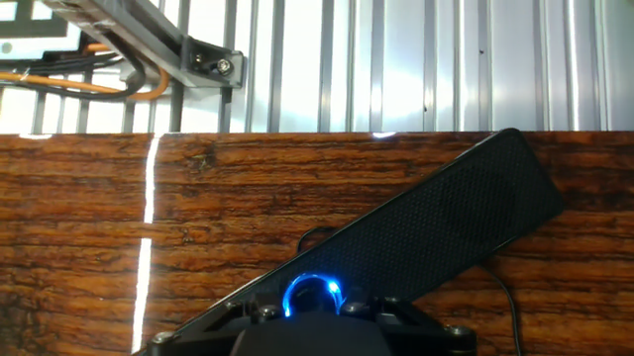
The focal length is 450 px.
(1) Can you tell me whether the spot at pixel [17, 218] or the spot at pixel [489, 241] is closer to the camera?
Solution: the spot at pixel [489, 241]
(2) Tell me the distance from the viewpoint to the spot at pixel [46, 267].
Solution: 0.355 m
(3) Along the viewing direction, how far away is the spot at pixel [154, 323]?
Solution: 0.338 m
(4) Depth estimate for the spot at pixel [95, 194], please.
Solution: 0.359 m
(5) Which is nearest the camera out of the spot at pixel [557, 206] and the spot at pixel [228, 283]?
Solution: the spot at pixel [557, 206]
